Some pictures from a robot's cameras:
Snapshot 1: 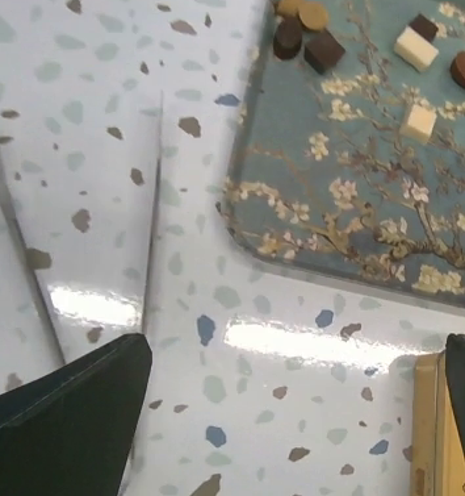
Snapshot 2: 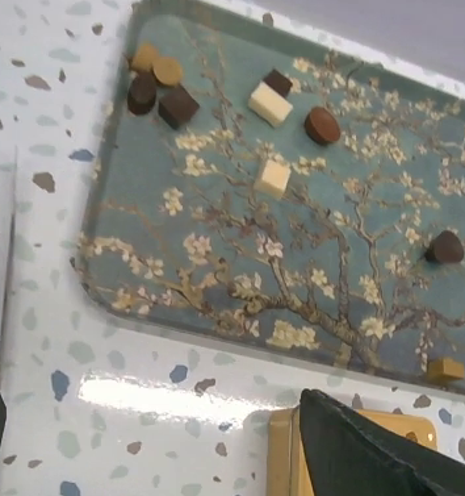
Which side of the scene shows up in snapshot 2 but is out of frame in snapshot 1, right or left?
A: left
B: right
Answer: B
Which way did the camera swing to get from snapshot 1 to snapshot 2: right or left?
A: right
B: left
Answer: A
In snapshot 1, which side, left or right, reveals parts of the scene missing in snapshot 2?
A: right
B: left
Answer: B
